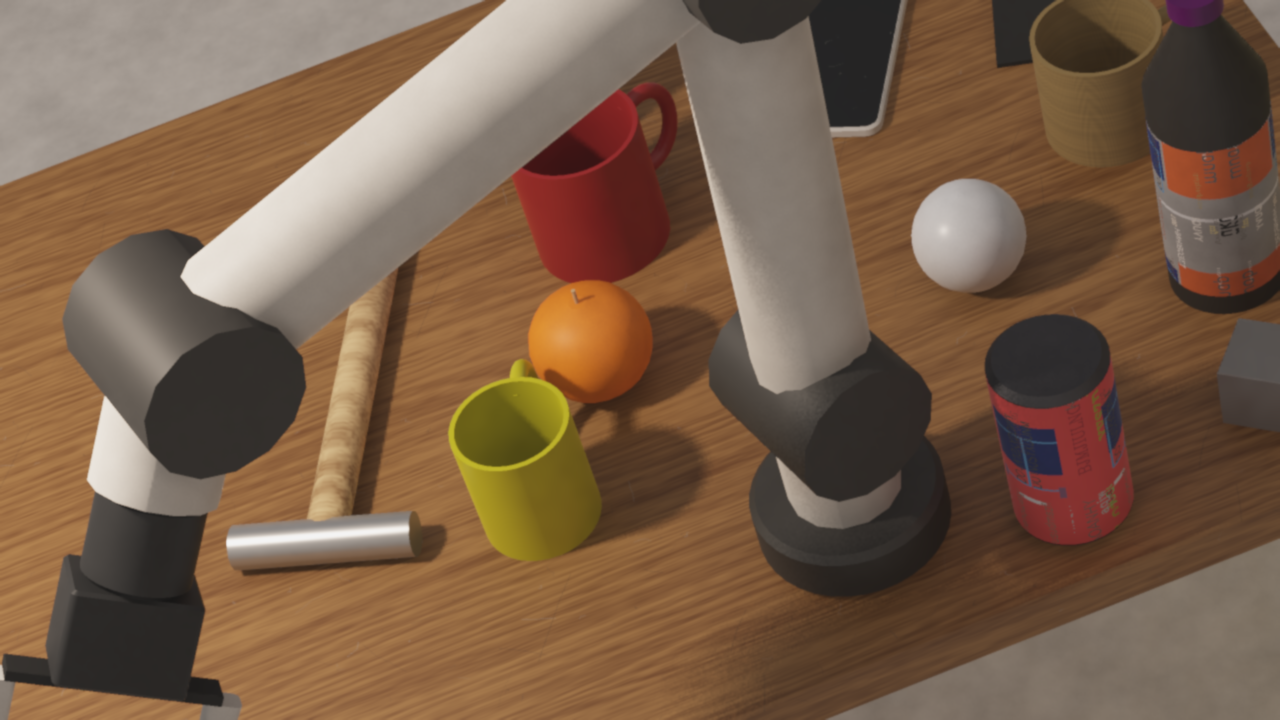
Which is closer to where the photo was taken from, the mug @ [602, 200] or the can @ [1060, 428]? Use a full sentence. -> Looking at the mug @ [602, 200] and the can @ [1060, 428], what sits nearer the lens is the can.
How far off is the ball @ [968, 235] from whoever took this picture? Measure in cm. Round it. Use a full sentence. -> The range from the camera to the ball @ [968, 235] is 178 cm.
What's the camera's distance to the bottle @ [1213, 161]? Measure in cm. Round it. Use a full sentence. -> The bottle @ [1213, 161] sits 168 cm from the camera.
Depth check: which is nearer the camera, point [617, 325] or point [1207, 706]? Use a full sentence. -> Of point [617, 325] and point [1207, 706], the camera is closer to point [617, 325].
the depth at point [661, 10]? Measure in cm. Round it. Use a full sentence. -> The range from the camera to point [661, 10] is 140 cm.
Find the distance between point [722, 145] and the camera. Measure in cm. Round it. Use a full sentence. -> The distance from the camera to point [722, 145] is 149 cm.
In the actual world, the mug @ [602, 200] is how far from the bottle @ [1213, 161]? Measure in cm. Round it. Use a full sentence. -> The real-world distance between the mug @ [602, 200] and the bottle @ [1213, 161] is approximately 38 cm.
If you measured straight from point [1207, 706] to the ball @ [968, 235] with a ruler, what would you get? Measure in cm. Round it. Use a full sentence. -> The straight-line distance between point [1207, 706] and the ball @ [968, 235] is 71 cm.
